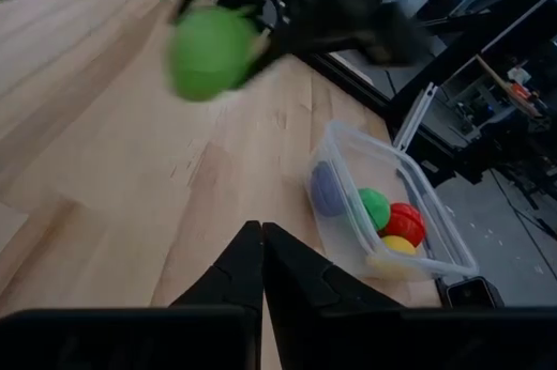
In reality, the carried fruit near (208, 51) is 4.4 centimetres wide.
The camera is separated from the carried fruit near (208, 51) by 18.1 centimetres.
